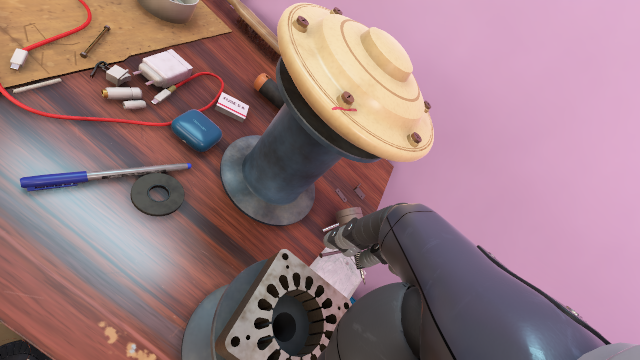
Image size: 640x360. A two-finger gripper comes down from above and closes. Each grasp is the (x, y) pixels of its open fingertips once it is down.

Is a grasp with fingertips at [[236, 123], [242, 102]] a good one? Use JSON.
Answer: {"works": true}

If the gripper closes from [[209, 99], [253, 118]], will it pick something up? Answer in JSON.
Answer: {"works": true}

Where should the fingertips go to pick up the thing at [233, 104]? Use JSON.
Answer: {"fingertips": [[211, 97], [252, 117]]}

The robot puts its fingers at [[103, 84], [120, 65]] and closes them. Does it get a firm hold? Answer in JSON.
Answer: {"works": true}

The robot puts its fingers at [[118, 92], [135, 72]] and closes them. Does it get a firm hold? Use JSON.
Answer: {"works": false, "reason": "slips"}

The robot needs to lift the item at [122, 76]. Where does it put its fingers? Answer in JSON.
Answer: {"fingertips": [[101, 84], [121, 65]]}

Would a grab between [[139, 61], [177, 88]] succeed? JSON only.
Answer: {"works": true}

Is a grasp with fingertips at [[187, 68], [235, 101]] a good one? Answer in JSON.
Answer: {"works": false, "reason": "finger_hits_object"}

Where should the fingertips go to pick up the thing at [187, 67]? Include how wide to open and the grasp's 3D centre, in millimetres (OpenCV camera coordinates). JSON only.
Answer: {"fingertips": [[136, 60], [181, 89]], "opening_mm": 64, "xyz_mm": [-224, -146, 380]}

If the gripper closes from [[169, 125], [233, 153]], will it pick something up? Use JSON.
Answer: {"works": false, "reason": "blocked"}

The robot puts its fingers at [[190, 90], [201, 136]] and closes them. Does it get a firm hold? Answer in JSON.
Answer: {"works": false, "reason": "finger_hits_object"}

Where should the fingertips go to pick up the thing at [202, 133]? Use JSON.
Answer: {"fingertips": [[173, 114], [218, 153]]}

